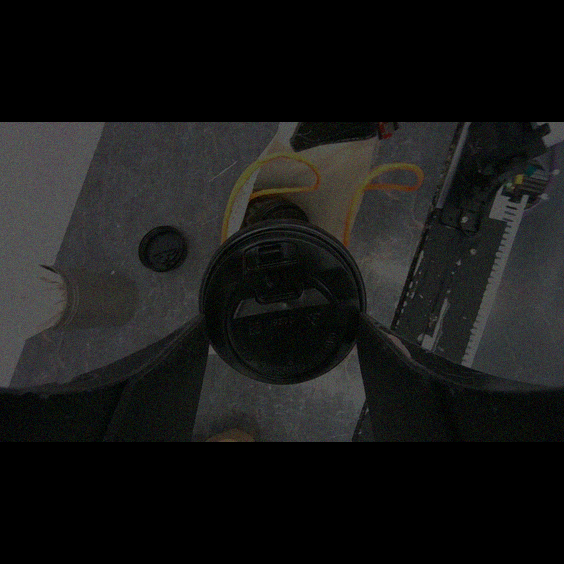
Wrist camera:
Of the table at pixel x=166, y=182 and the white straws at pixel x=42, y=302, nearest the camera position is the white straws.
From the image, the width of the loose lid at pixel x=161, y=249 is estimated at 0.10 meters.
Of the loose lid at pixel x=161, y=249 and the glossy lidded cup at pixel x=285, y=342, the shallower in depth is the glossy lidded cup.
